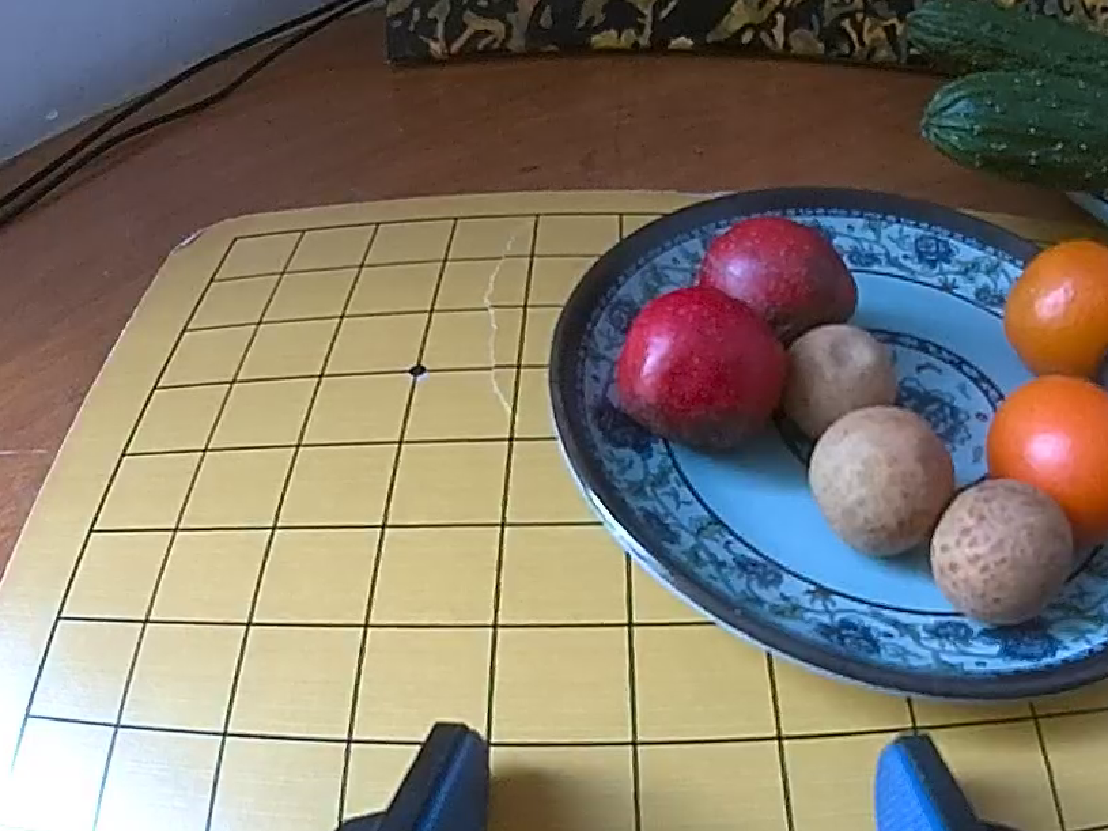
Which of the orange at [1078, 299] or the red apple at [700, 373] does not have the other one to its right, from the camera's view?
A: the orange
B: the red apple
A

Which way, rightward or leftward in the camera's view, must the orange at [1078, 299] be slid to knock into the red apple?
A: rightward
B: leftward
B

